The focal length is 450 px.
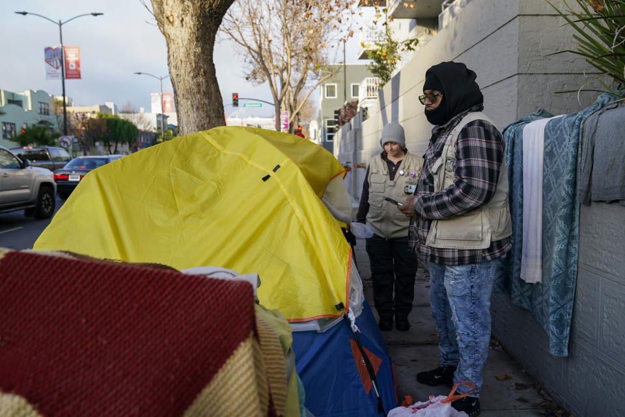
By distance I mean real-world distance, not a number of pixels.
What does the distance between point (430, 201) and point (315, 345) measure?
1.07 m

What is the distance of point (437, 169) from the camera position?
8.84ft

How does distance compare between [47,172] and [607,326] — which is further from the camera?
[47,172]

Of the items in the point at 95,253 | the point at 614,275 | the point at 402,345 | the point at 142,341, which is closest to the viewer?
the point at 142,341

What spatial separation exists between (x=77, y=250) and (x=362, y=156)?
12.2m

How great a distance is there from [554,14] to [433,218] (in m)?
2.11

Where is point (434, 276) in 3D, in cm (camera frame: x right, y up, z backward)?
(83, -46, -305)

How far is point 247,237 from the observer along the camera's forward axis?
2.79 m

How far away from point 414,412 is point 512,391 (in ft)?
3.53

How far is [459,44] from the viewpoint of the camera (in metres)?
4.87

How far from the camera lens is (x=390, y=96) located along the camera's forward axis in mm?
9234

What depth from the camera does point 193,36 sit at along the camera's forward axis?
5.64 m

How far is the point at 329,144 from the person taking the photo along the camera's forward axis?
116 ft

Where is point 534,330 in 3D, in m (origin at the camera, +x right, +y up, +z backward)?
(1.58, -0.87, -3.17)

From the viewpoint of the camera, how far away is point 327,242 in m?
2.68

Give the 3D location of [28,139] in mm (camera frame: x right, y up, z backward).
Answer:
(-25047, 6068, -39406)

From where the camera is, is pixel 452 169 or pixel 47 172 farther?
pixel 47 172

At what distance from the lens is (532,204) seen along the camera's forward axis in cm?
297

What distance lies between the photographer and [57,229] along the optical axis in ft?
9.61

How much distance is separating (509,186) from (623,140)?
3.78 ft

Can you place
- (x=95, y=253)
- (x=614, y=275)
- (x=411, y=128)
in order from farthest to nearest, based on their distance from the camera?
1. (x=411, y=128)
2. (x=95, y=253)
3. (x=614, y=275)

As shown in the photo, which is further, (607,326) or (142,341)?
(607,326)

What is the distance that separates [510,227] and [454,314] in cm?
62
